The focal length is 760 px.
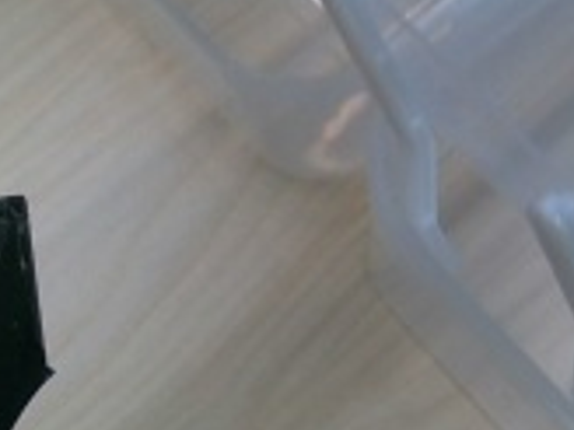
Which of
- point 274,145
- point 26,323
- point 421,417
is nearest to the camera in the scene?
point 26,323

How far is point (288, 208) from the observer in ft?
0.902

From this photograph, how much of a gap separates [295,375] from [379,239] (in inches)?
2.19

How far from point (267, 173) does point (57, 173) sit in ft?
0.250

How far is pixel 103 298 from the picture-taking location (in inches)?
10.59

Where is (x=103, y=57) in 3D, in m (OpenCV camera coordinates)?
(-0.070, -0.060, 0.293)

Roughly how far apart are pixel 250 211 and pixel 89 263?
0.194 feet

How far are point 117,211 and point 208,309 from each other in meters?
0.049

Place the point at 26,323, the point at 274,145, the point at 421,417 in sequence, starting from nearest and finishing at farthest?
1. the point at 26,323
2. the point at 421,417
3. the point at 274,145

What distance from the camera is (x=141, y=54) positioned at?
0.962 ft

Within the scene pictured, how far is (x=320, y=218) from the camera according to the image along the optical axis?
0.897ft

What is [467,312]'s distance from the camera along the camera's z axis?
26.3 centimetres

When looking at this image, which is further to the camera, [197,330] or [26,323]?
[197,330]

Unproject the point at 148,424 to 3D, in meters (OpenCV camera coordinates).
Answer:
(-0.045, 0.069, 0.258)

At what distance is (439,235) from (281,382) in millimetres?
75

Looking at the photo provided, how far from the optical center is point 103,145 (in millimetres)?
284

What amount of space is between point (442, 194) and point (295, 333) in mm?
73

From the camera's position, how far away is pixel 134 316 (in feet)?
0.875

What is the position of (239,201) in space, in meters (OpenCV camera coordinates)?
(-0.016, -0.005, 0.276)

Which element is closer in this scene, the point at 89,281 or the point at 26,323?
the point at 26,323

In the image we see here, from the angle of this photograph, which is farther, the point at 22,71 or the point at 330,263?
the point at 22,71

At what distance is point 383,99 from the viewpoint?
28.5cm

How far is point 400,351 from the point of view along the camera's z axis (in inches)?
10.26
